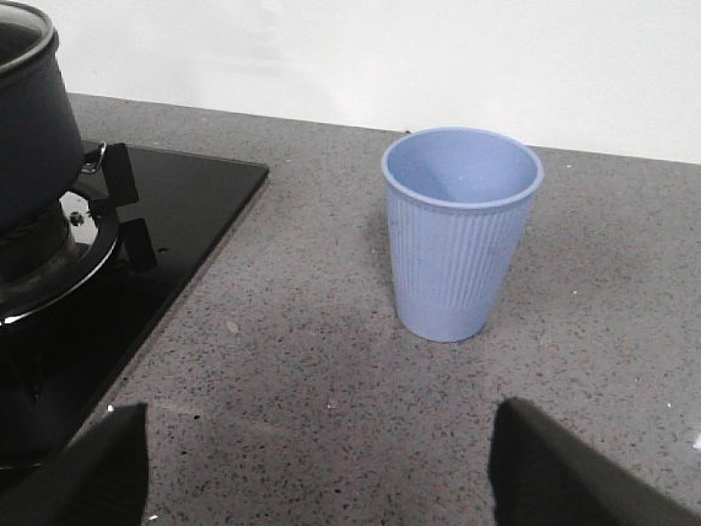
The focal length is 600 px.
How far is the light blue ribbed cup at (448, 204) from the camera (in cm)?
34.9
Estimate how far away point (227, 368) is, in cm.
35.5
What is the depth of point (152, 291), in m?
0.399
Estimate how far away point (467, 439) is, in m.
0.313
